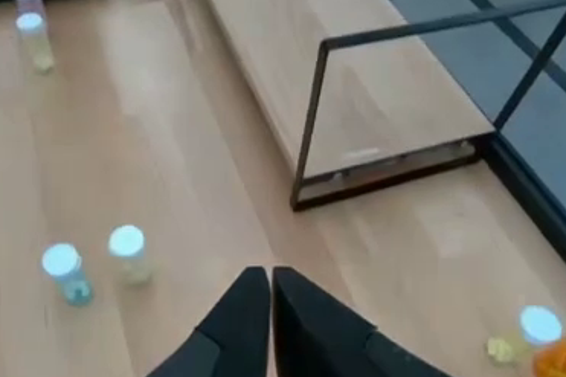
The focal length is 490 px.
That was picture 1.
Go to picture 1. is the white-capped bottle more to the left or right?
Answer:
left
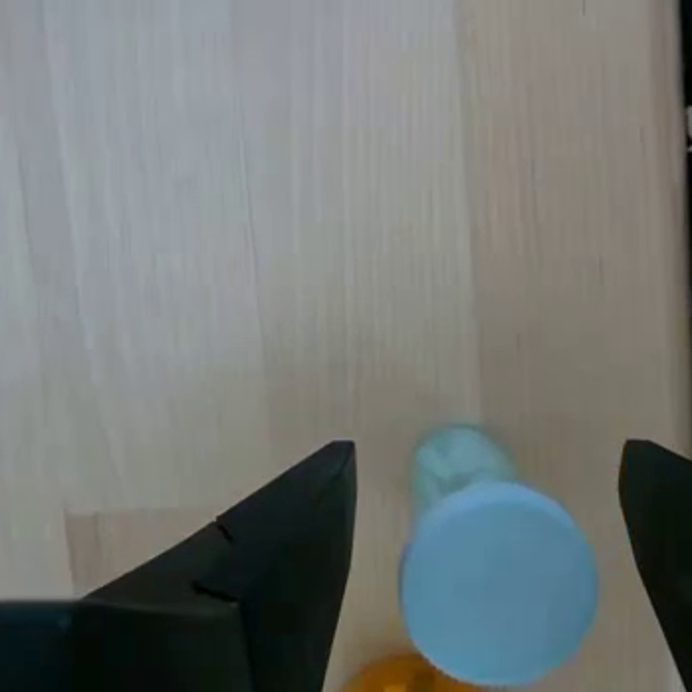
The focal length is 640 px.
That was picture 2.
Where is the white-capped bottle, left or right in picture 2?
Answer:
right
